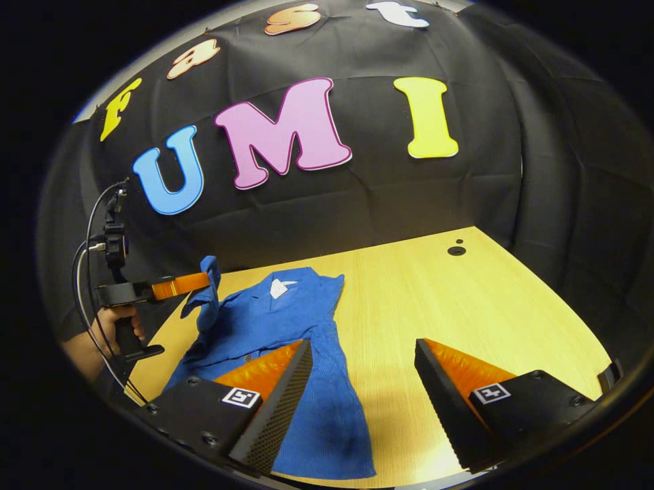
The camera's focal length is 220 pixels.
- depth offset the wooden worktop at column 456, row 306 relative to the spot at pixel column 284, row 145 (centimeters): -18.2
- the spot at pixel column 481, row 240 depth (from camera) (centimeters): 54.6
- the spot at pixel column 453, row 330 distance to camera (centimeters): 30.8
